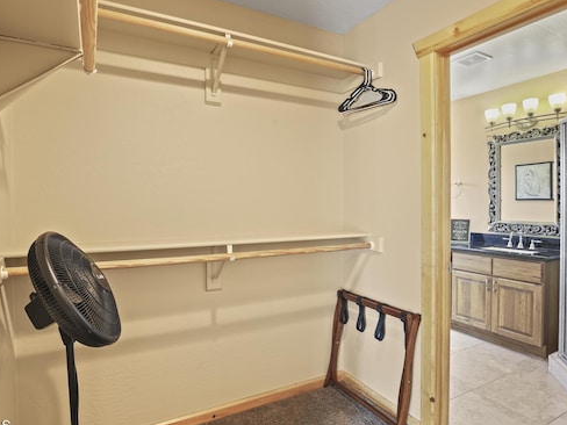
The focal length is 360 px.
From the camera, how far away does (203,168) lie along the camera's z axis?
2.08 metres

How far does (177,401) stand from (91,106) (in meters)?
1.64

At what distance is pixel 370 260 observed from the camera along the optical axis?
2273mm

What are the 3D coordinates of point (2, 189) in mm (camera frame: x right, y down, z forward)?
(-1169, -97, 1541)

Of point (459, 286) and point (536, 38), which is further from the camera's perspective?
point (459, 286)

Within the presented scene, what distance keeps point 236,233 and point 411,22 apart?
1.57 metres

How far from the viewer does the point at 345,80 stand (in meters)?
2.45

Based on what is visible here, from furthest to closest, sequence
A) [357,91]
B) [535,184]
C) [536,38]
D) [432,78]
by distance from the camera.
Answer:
[535,184] > [536,38] > [357,91] > [432,78]

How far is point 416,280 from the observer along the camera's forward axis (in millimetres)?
1938

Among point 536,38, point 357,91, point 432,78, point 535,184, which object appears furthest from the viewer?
point 535,184

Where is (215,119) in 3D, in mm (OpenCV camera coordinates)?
(-396, -552, 2097)

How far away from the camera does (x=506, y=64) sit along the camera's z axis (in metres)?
3.05

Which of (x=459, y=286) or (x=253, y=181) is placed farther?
(x=459, y=286)

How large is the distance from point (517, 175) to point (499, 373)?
6.43 feet

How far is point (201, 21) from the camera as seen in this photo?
206cm

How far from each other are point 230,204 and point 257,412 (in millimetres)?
1250

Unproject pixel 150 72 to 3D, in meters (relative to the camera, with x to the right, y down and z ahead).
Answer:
(-0.71, -0.75, 1.92)

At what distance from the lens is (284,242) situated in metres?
2.24

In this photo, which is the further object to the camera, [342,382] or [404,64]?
[342,382]

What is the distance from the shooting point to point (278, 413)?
2.16 m

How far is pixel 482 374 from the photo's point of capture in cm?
273

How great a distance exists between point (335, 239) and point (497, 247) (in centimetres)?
220

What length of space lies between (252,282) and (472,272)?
2363 mm
